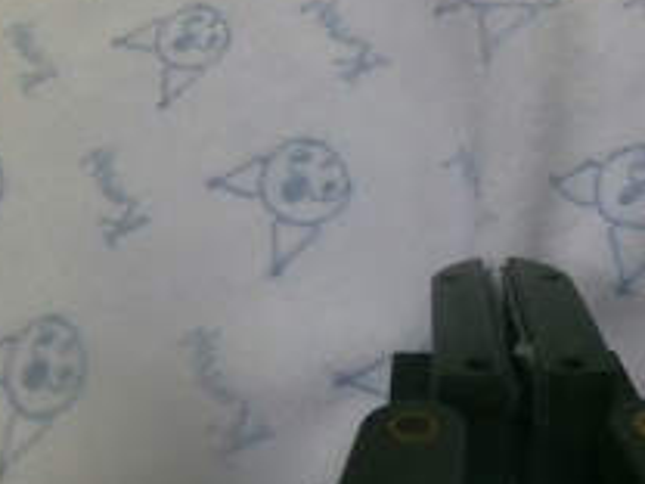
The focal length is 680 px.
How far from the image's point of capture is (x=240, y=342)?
0.144 m

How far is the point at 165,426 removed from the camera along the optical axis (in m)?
0.144

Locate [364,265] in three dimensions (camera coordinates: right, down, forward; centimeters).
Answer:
(1.0, 0.5, 14.8)

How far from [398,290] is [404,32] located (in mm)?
74

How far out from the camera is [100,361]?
15.9cm

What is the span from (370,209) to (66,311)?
7.5 cm

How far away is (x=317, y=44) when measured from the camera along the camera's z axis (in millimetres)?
182

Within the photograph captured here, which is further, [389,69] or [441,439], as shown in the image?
[389,69]

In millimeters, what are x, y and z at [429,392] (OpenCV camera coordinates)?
(14, 19, 85)

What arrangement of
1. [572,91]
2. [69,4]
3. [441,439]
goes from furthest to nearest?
[69,4]
[572,91]
[441,439]

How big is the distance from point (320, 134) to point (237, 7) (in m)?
0.051

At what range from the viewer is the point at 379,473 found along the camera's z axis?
0.062 m

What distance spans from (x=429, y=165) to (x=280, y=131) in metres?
0.039

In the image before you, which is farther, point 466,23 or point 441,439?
point 466,23

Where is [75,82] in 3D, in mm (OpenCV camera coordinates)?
(-65, -43, 199)

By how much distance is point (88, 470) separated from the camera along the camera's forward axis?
0.476 ft

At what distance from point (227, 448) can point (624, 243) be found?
0.085 metres

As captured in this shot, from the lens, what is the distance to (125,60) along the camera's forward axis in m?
0.198

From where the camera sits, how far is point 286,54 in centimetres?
18.3

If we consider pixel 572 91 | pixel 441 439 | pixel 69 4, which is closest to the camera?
pixel 441 439

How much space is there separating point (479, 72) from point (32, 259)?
0.117m

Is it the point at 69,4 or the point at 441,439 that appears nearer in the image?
the point at 441,439

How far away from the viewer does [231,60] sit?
0.187m
